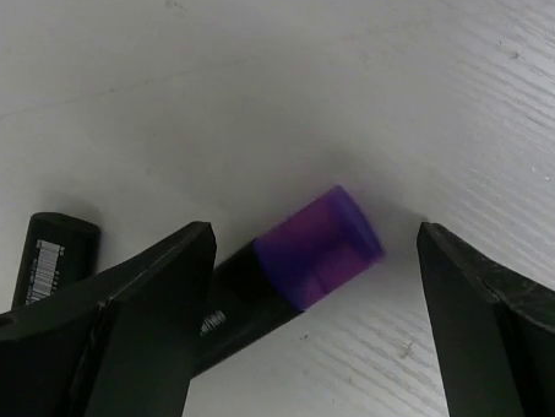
[INFO] the purple-ended marker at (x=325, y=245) horizontal offset from tool tip: right: 4 millimetres
